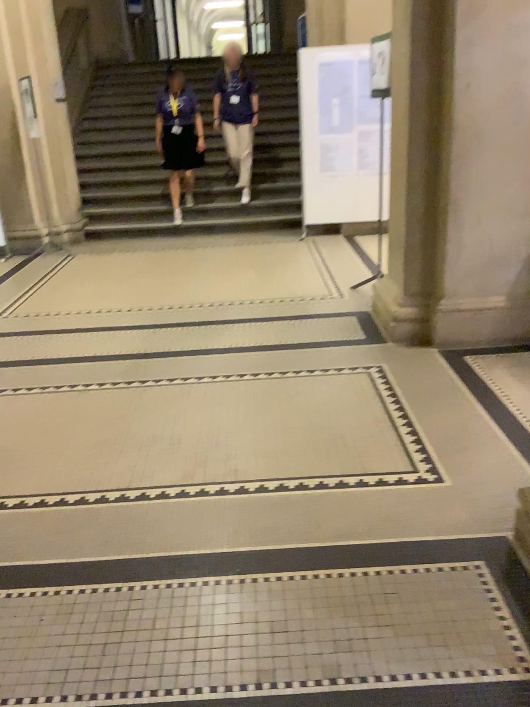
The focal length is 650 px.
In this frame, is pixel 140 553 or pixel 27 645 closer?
pixel 27 645

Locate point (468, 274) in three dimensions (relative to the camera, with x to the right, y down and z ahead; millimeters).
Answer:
(1192, -461, 3836)

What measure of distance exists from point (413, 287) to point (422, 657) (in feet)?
8.56

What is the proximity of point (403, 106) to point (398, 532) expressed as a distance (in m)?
2.54

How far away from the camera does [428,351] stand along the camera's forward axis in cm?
395

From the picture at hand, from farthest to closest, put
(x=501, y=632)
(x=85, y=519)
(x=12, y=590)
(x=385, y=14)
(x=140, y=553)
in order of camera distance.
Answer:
(x=385, y=14)
(x=85, y=519)
(x=140, y=553)
(x=12, y=590)
(x=501, y=632)

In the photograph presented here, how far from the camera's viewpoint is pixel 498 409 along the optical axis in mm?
3178

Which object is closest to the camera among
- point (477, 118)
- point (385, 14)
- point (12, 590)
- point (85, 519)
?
point (12, 590)

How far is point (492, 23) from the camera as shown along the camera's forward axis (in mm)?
3388

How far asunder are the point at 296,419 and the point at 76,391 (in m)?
1.30

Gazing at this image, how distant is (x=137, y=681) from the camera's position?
5.78 ft

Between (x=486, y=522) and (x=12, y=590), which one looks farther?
(x=486, y=522)

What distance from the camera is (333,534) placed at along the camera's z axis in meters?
2.32

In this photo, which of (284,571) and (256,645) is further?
(284,571)

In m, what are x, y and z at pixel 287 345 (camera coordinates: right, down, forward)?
(0.14, -0.05, 4.19)

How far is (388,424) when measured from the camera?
3076mm

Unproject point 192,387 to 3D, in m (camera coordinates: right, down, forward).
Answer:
(-0.40, 0.19, 3.63)

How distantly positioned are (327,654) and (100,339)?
10.1 feet

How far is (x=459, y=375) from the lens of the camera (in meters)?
3.58

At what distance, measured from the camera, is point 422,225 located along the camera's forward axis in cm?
392

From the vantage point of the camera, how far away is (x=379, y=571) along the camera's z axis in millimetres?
2129

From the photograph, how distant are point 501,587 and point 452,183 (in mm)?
2371

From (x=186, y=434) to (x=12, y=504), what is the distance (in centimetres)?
84
